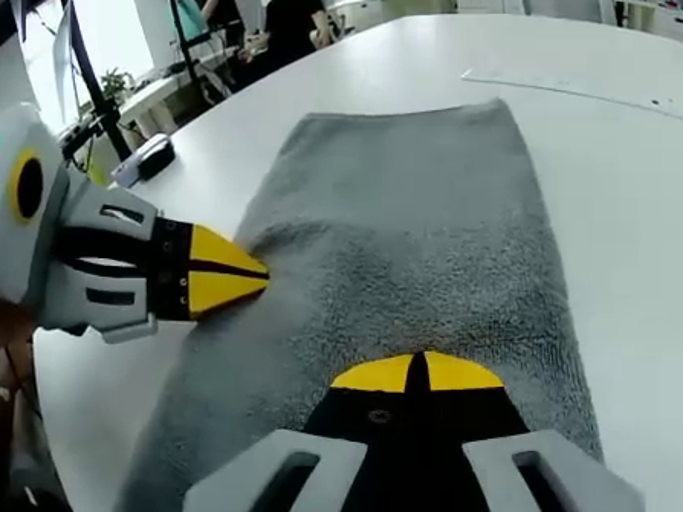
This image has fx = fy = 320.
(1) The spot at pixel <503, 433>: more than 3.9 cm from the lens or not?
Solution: Yes.
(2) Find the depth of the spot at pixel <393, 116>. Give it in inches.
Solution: 10.2 in.
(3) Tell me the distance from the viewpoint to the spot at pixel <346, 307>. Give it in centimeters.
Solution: 14.6 cm.
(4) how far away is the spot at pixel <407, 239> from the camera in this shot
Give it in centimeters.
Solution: 16.4 cm.
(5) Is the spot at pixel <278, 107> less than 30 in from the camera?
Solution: Yes.
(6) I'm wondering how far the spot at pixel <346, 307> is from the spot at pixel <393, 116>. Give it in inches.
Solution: 7.4 in.
